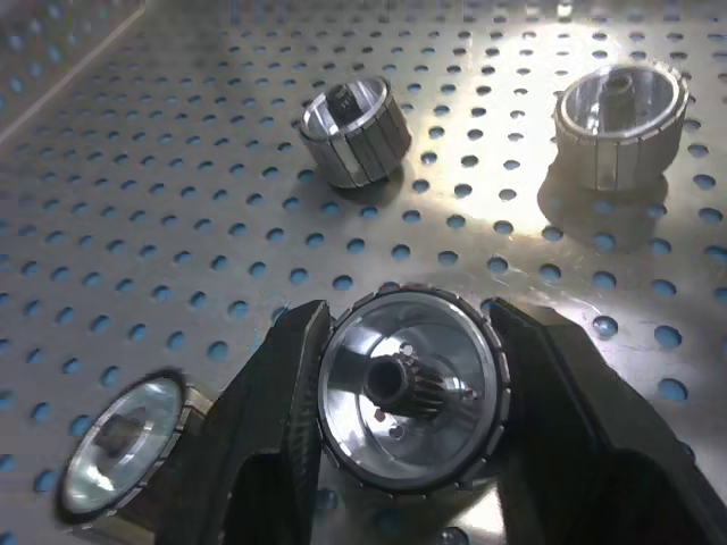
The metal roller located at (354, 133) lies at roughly 14.1 cm from the camera.
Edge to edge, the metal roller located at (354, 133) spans 3.3 cm.
